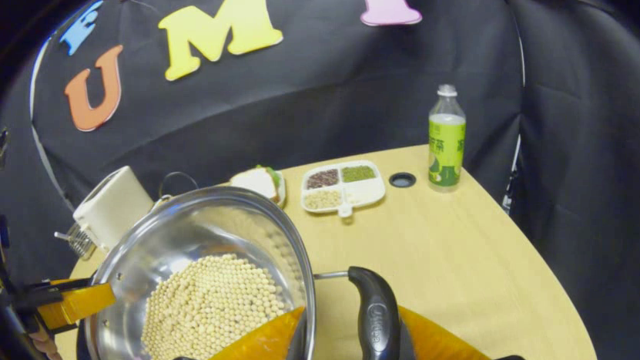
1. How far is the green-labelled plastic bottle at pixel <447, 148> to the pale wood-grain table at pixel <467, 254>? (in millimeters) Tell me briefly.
The distance is about 194mm.
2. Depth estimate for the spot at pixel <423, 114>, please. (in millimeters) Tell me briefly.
I'd say 674mm.
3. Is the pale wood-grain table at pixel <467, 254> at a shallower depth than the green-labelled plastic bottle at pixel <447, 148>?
yes
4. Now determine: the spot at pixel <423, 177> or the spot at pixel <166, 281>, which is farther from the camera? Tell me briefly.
My answer is the spot at pixel <423, 177>.
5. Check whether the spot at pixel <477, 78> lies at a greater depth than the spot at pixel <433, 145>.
yes
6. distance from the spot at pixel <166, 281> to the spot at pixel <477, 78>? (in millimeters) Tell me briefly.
888mm or so.
